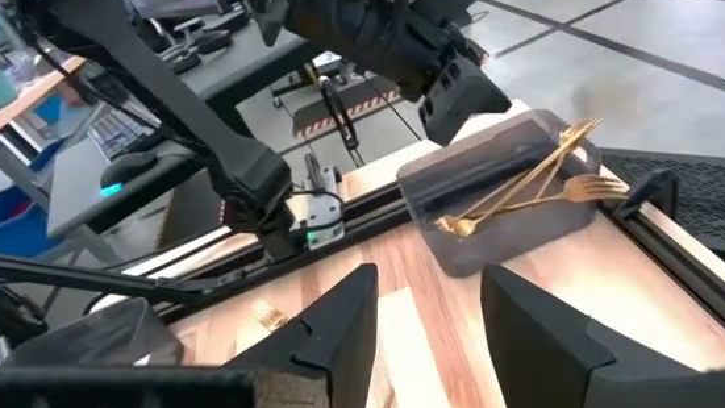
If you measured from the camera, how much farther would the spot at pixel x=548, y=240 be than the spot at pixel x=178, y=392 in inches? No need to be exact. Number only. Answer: 16
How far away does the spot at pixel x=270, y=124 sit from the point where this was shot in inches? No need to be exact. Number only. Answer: 121
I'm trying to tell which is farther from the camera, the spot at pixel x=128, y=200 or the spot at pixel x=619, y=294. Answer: spot at pixel x=128, y=200
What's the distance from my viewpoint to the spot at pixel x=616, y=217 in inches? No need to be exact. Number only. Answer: 17
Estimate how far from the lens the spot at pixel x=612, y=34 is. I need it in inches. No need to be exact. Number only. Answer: 97
